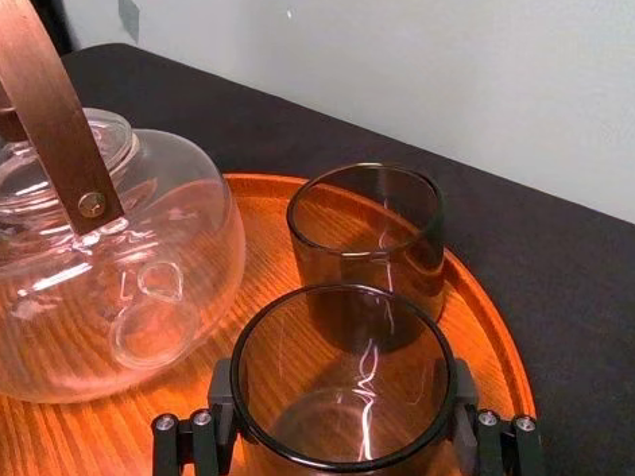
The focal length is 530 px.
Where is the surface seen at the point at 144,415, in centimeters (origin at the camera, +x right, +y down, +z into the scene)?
(-7.3, 7.5, 22.7)

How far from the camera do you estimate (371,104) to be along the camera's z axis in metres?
0.410

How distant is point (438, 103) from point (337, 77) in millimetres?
101

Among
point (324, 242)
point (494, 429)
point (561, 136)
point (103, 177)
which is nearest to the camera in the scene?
point (494, 429)

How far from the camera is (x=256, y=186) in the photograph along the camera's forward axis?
0.344 meters

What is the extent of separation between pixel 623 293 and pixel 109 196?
22.7 centimetres

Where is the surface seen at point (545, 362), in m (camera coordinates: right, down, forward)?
(0.095, 0.052, 0.222)

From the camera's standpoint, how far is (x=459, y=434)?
0.156 meters

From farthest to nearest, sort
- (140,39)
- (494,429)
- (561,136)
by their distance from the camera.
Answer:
(140,39) > (561,136) > (494,429)

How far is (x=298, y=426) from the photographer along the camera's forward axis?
190 millimetres

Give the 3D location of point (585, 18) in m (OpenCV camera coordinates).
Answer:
(0.134, -0.110, 0.258)

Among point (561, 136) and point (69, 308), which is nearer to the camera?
point (69, 308)

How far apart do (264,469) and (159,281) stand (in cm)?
8.6

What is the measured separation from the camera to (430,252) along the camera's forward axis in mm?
216

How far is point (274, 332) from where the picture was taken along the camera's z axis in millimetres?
184

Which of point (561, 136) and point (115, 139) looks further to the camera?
point (561, 136)

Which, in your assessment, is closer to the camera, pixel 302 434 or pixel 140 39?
pixel 302 434

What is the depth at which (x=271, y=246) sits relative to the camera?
12.09 inches

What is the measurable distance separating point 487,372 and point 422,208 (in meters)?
0.073

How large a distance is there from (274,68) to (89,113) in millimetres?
266

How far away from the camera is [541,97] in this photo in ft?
0.977

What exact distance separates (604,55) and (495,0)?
6.7cm

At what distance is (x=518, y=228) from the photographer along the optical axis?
29.2 centimetres
